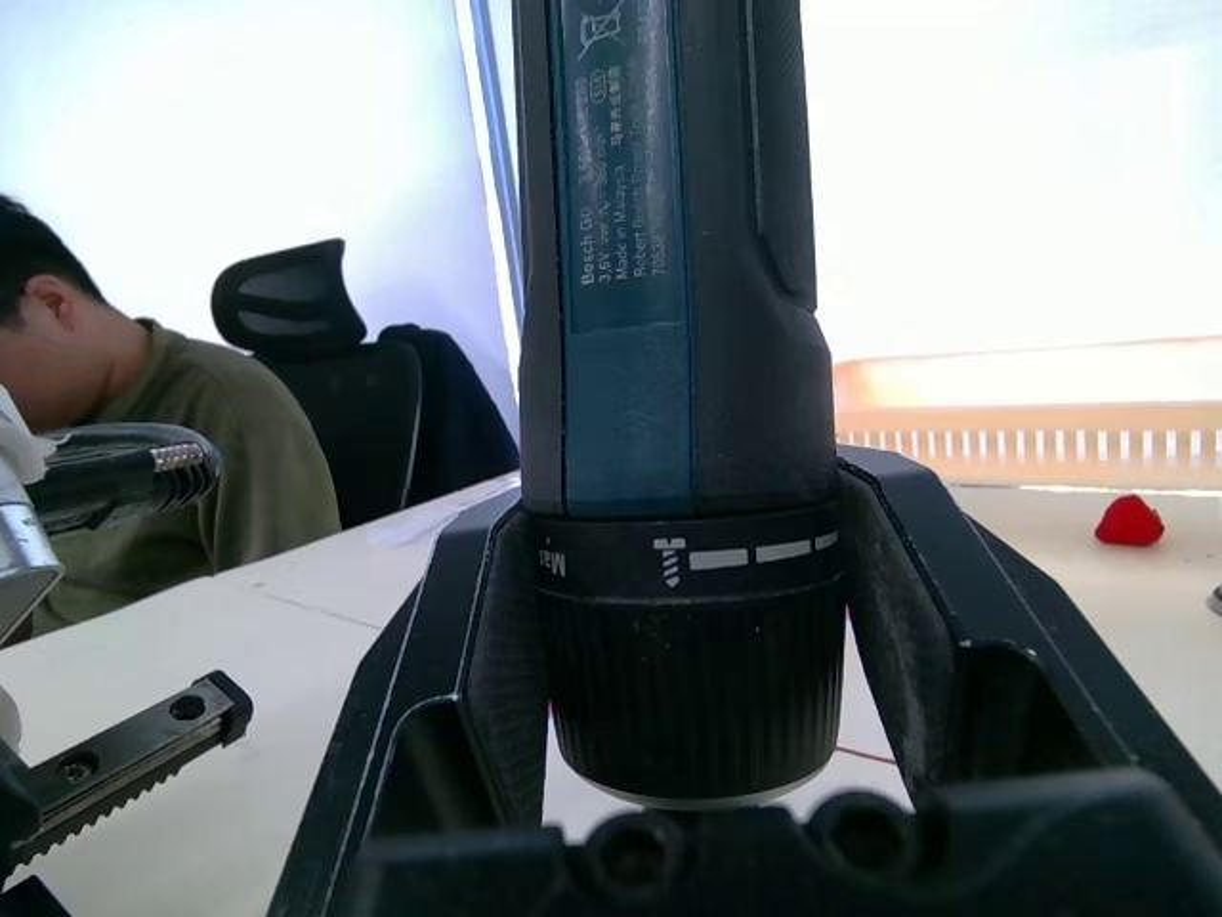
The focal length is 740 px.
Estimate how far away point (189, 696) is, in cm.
14.0
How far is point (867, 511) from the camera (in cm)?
7.8
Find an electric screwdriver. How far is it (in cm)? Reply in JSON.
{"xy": [680, 438], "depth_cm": 7.8}
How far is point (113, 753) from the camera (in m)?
0.127
